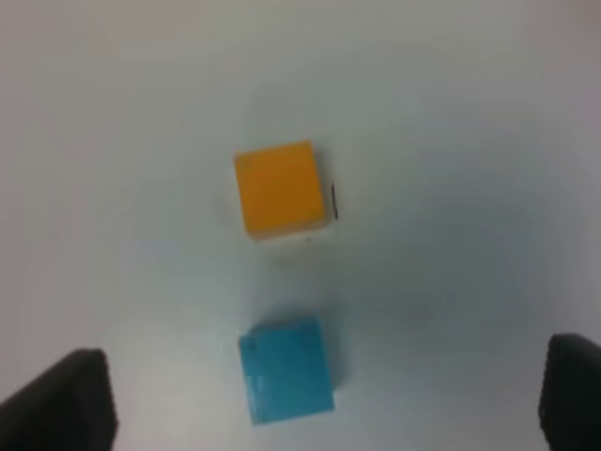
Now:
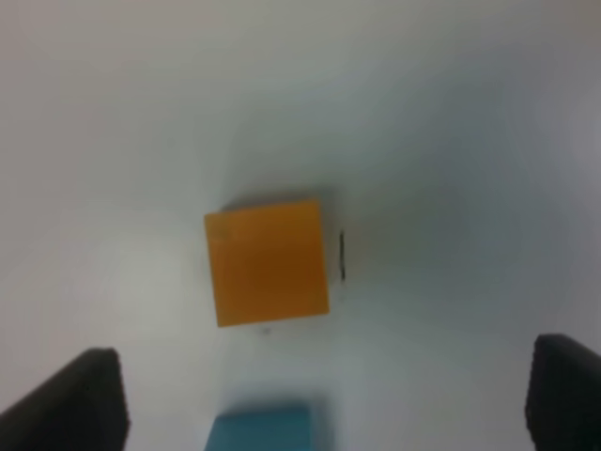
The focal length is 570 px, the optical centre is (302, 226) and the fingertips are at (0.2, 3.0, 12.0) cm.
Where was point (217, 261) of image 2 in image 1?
[243, 184]
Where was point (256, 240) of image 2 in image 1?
[270, 169]
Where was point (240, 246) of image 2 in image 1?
[259, 173]
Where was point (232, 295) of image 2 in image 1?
[255, 208]
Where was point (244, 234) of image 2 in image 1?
[261, 165]
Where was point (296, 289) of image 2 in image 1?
[300, 201]
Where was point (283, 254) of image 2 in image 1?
[289, 177]
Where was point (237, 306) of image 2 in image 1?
[259, 215]
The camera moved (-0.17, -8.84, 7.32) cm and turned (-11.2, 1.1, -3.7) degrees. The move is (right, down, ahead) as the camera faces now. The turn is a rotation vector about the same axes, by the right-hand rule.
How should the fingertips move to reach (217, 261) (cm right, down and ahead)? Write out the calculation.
Match in image 1: (243, 184)
Lens distortion: small
Without the rotation = (243, 184) rotated by (11.2, -1.1, 3.7) degrees = (236, 64)
Shift in y = 64 - 261 = -197 px
Pixels from centre = 64 - 226 = -162 px
Depth = (focal length * move down - pixels from centre * move ahead) / shift = (570 * (-8.84) - (-162) * 7.32) / (-197) = (-5038.8 - (-1185.84)) / (-197) = -3852.96 / (-197) = 19.6 cm
Right of the camera = (x - centre x) * depth / focal length = (217 - 302) * 19.6 / 570 = -2.9 cm
Down from the camera = (y - centre y) * depth / focal length = (261 - 226) * 19.6 / 570 = 1.2 cm
Offset = (right, down, depth) - fingertips = (-2.9, 1.2, 19.6) - (0.2, 3.0, 12.0) = (-3.1, -1.8, 7.6) cm
Is that point where the fingertips would close? no
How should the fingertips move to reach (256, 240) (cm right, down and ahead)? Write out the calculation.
Match in image 1: (270, 169)
Lens distortion: small
Without the rotation = (270, 169) rotated by (11.2, -1.1, 3.7) degrees = (265, 50)
Shift in y = 50 - 240 = -190 px
Pixels from centre = 50 - 226 = -176 px
Depth = (focal length * move down - pixels from centre * move ahead) / shift = (570 * (-8.84) - (-176) * 7.32) / (-190) = (-5038.8 - (-1288.32)) / (-190) = -3750.48 / (-190) = 19.7 cm
Right of the camera = (x - centre x) * depth / focal length = (256 - 302) * 19.7 / 570 = -1.6 cm
Down from the camera = (y - centre y) * depth / focal length = (240 - 226) * 19.7 / 570 = 0.5 cm
Offset = (right, down, depth) - fingertips = (-1.6, 0.5, 19.7) - (0.2, 3.0, 12.0) = (-1.8, -2.5, 7.7) cm
Is that point where the fingertips would close? no
